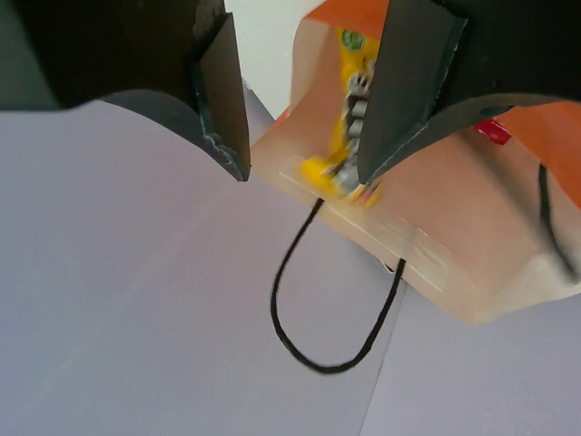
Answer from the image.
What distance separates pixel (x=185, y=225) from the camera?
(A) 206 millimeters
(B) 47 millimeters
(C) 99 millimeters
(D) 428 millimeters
(D) 428 millimeters
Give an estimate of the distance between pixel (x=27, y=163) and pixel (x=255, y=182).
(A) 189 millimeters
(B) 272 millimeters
(B) 272 millimeters
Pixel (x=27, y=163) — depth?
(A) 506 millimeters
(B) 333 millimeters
(B) 333 millimeters
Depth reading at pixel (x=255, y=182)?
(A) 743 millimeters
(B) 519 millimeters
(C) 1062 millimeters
(B) 519 millimeters
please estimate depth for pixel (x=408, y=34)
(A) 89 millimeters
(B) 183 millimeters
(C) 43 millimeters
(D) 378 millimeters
(A) 89 millimeters
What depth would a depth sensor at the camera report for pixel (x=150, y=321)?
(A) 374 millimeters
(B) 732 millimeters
(A) 374 millimeters
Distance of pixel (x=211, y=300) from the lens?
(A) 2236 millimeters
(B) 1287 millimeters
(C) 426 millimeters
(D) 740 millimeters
(C) 426 millimeters
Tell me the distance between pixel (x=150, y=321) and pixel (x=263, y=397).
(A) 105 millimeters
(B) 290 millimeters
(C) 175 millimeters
(C) 175 millimeters
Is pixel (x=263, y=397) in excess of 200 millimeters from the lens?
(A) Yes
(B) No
(A) Yes
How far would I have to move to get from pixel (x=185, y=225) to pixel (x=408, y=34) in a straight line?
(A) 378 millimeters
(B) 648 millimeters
(A) 378 millimeters
